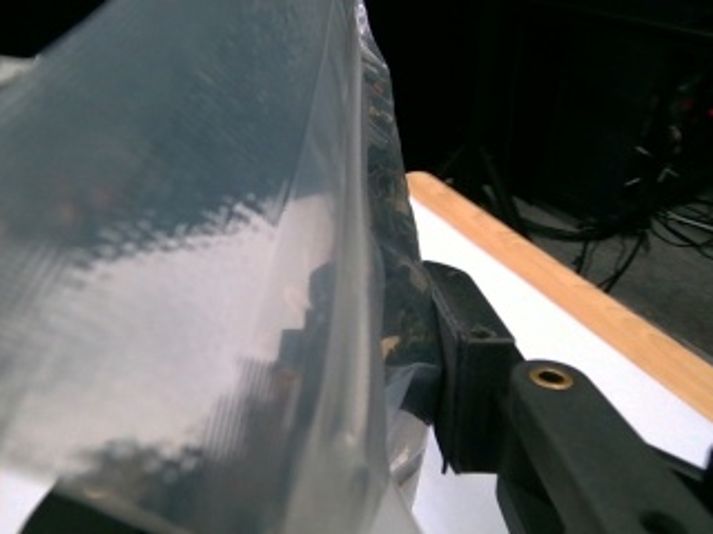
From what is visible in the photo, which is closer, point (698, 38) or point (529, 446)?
point (529, 446)

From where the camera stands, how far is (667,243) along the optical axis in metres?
1.639

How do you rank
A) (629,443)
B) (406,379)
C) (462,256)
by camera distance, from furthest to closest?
(462,256) → (406,379) → (629,443)

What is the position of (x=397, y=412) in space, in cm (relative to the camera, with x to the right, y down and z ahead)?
(0.7, 2.4, 7.9)

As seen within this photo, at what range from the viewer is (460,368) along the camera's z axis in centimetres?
7.5

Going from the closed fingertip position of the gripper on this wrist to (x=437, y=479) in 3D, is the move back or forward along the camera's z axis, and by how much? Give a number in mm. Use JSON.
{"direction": "forward", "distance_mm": 241}

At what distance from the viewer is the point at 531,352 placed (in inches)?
17.49

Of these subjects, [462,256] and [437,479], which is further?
[462,256]

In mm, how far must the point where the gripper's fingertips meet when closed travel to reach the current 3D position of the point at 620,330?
442

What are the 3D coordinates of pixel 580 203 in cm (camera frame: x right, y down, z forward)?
(76.5, -21.7, 167.2)

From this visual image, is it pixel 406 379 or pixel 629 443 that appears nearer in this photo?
pixel 629 443

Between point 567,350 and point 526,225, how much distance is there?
1374 millimetres

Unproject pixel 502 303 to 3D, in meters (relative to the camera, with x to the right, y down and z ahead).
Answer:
(0.148, 0.037, 0.496)

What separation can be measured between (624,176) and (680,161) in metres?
0.339

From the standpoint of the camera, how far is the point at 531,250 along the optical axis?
0.576 meters

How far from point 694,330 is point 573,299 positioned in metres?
1.097

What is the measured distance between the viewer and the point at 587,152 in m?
1.556

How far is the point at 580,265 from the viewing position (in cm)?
159.5

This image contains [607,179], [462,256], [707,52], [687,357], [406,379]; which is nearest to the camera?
[406,379]

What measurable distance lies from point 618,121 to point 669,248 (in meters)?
0.484

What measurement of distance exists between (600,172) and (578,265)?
0.309m

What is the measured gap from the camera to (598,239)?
1.662m

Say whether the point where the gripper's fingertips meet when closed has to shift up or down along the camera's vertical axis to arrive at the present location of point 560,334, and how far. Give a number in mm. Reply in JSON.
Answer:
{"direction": "down", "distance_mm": 58}

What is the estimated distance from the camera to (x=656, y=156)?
1.622 metres

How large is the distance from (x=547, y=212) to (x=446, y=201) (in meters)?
1.252

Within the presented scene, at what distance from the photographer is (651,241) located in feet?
5.413

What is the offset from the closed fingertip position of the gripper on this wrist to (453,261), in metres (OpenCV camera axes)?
(0.103, -0.013, 0.439)
